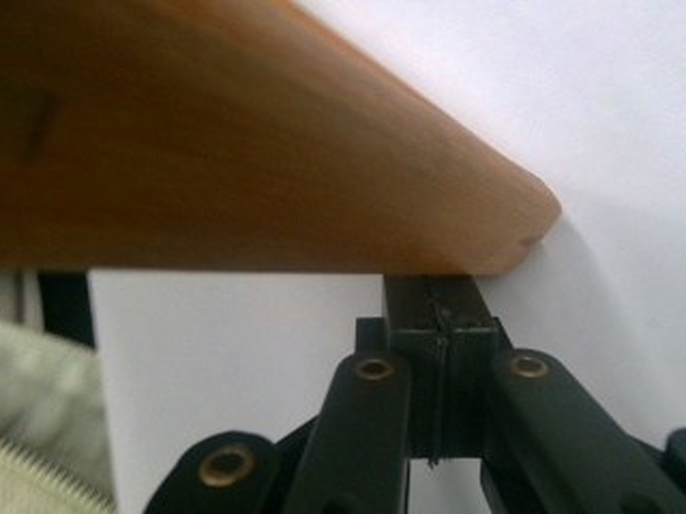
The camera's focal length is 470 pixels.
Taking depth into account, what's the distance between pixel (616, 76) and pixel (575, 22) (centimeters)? It comes to 2.3 centimeters.
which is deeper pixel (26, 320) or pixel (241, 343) Probably pixel (26, 320).
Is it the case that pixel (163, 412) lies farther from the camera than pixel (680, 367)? Yes
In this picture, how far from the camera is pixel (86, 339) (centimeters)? Estimated at 19.3 centimeters.
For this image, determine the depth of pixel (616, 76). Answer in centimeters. Close to 12.6 centimeters.
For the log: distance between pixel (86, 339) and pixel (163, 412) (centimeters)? About 8.1 centimeters, straight-line.
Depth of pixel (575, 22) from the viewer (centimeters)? I'd say 13.6 centimeters.
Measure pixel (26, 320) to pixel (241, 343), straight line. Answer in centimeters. roughly 12.5 centimeters
